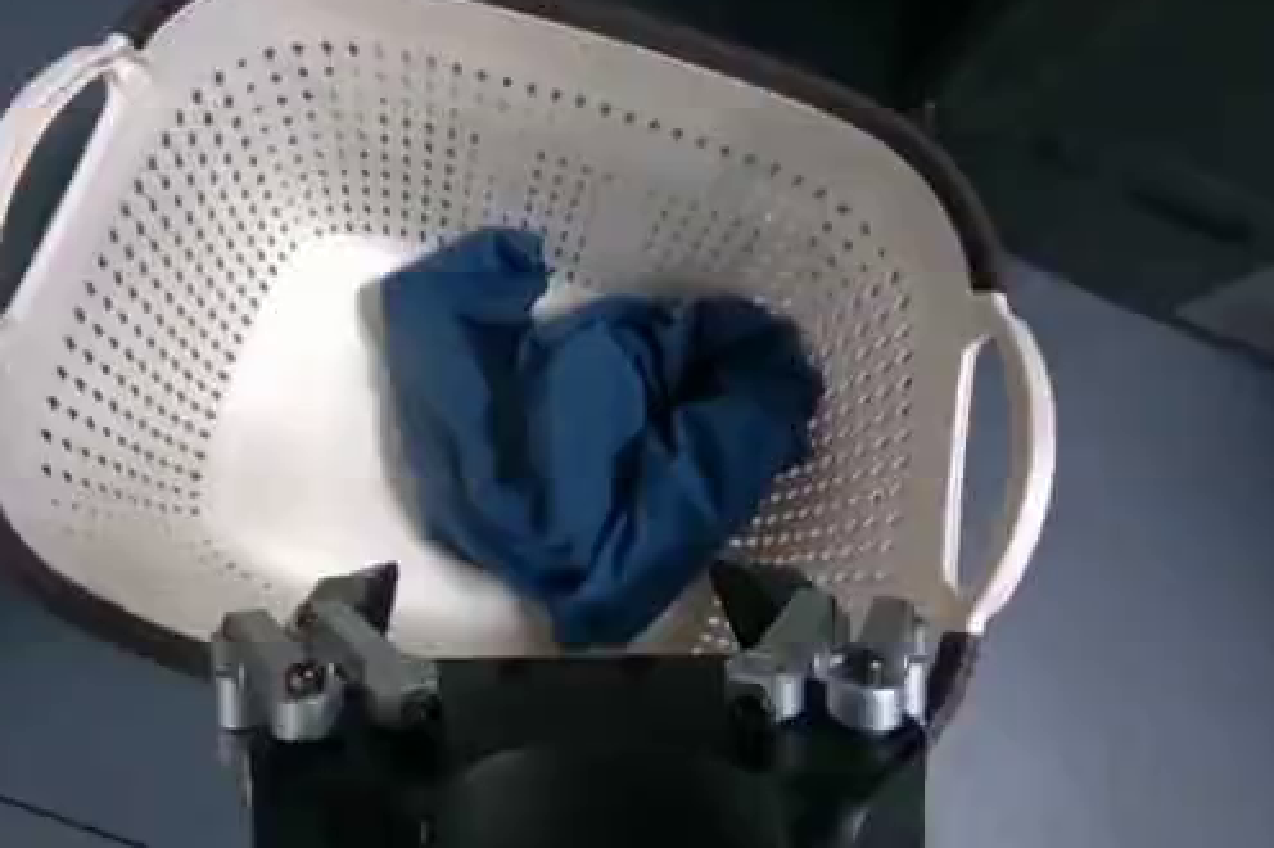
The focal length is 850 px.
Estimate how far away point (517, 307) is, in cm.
53.6
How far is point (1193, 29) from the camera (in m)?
0.413
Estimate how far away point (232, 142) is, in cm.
45.6
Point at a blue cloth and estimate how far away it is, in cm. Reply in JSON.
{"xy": [607, 425], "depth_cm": 46.9}
